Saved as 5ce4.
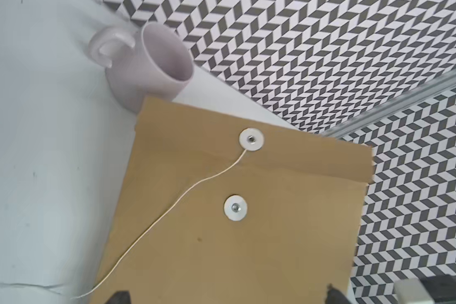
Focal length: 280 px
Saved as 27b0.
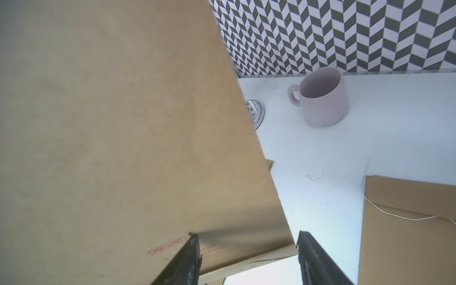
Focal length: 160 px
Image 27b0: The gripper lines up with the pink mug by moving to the right.
